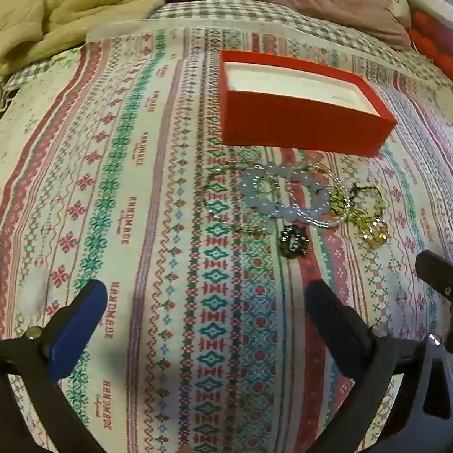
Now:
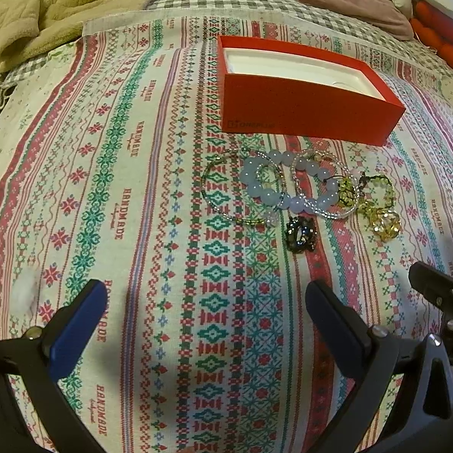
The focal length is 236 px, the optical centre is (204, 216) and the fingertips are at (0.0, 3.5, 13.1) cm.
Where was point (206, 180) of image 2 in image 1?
[207, 190]
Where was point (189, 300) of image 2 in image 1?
[192, 301]
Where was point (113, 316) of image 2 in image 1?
[121, 315]
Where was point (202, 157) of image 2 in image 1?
[203, 168]
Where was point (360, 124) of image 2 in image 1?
[354, 137]
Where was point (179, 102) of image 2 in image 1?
[181, 114]
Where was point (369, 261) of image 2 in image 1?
[357, 267]
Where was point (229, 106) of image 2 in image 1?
[230, 120]
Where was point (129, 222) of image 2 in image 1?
[135, 227]
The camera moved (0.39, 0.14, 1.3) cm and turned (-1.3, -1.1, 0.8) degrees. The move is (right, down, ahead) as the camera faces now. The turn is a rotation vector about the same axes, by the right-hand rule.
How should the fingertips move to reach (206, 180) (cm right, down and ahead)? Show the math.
Same point in image 1: (207, 190)
Lens distortion: small
With the camera's turn undone = (207, 190) rotated by (1.3, 1.1, -0.8) degrees = (211, 184)
Shift in x = 211 - 206 = 5 px, too small to triangulate
Depth by eye ≈ 16.7 cm
Right of the camera = (x - centre x) × depth / focal length = (206 - 204) × 16.7 / 236 = 0.1 cm
Down from the camera = (y - centre y) × depth / focal length = (180 - 216) × 16.7 / 236 = -2.5 cm
Offset = (right, down, depth) - fingertips = (0.1, -2.5, 16.7) - (0.0, 3.5, 13.1) = (0.1, -6.0, 3.6) cm
Between the fingers? no
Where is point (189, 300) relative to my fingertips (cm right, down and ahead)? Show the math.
Same point in image 1: (192, 301)
Lens distortion: small
With the camera's turn undone = (192, 301) rotated by (1.3, 1.1, -0.8) degrees = (198, 295)
Shift in x = 198 - 189 = 9 px, too small to triangulate
Depth by eye ≈ 12.7 cm
Right of the camera ≈ -0.8 cm
Down from the camera ≈ 4.7 cm
Offset = (right, down, depth) - fingertips = (-0.8, 4.7, 12.7) - (0.0, 3.5, 13.1) = (-0.8, 1.2, -0.4) cm
Between the fingers? maybe
